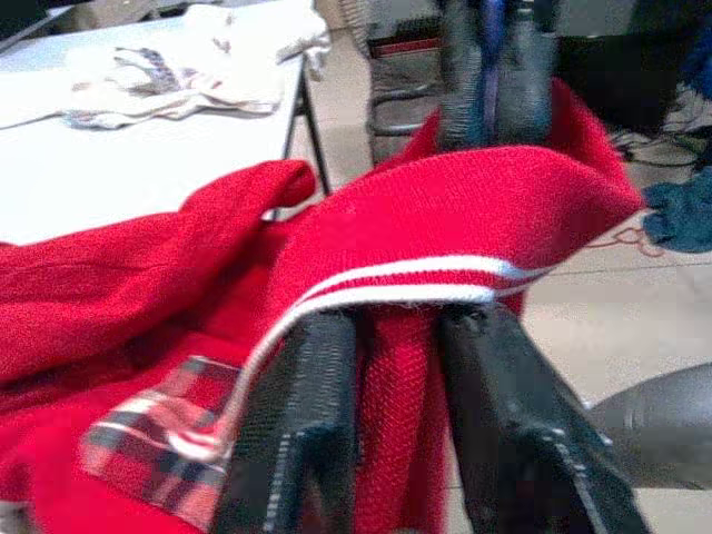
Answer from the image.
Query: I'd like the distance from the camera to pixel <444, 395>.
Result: 82 millimetres
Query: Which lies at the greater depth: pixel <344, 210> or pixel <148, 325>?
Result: pixel <148, 325>
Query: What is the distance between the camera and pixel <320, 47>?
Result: 809 millimetres
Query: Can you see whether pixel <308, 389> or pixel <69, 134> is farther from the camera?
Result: pixel <69, 134>
